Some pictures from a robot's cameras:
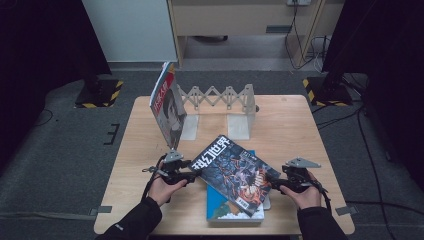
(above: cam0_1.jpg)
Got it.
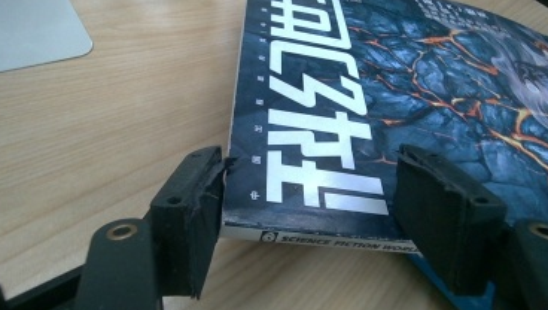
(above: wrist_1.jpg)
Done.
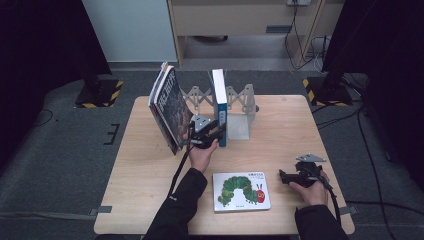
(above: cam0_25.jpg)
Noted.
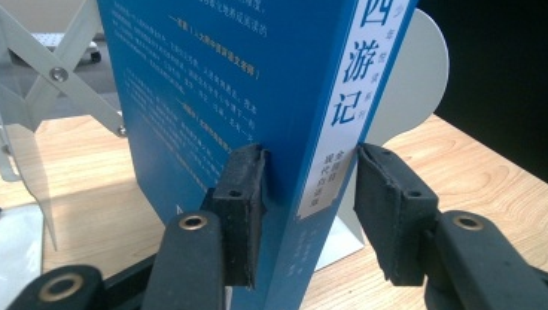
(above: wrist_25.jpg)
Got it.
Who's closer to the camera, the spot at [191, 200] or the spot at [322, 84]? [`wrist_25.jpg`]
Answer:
The spot at [322, 84]
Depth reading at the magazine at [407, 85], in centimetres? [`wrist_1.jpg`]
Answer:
14.6 cm
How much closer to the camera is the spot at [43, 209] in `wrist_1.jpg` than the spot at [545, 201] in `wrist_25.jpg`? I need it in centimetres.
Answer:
22.1 cm
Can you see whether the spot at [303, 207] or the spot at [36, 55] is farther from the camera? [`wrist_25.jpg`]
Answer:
The spot at [36, 55]
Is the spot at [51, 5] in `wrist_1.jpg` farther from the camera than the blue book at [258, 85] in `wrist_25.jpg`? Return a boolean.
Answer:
True
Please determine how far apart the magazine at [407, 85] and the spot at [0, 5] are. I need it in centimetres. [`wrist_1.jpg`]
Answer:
23.1 cm
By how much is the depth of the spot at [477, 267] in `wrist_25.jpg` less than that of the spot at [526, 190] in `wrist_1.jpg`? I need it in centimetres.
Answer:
5.5 cm
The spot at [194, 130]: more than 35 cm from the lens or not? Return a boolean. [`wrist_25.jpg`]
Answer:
False
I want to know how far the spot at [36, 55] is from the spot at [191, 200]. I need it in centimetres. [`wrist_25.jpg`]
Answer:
12.7 cm
